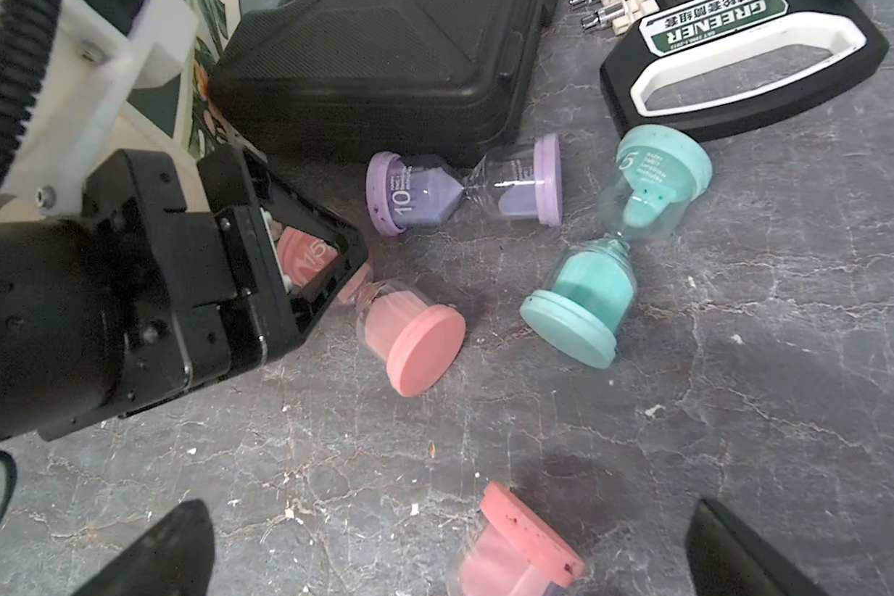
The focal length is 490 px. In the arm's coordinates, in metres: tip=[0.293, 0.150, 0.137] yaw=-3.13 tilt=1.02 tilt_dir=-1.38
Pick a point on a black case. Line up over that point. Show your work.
Black case: at (388, 56)
Where the gripper would land: (524, 552)
Offset right in the picture ~ -0.054 m
Offset up in the picture ~ 0.217 m
Picture right, in the arm's axes = (cos(yaw), sin(yaw)) = (cos(-3.13), sin(-3.13)) = (-1.000, -0.012)
Picture up, in the arm's axes = (-sin(yaw), cos(yaw)) = (0.012, -1.000)
Move = offset right * picture right + offset up * picture up = -0.054 * (-1.000, -0.012) + 0.217 * (0.012, -1.000) = (0.057, -0.216) m
Goal = tip + move = (0.293, 0.150) + (0.057, -0.216) = (0.350, -0.066) m
Length of the move = sqrt(0.057**2 + (-0.216)**2) = 0.223 m
Lined up to begin with (within 0.02 m)? 0.223 >= 0.02, so no
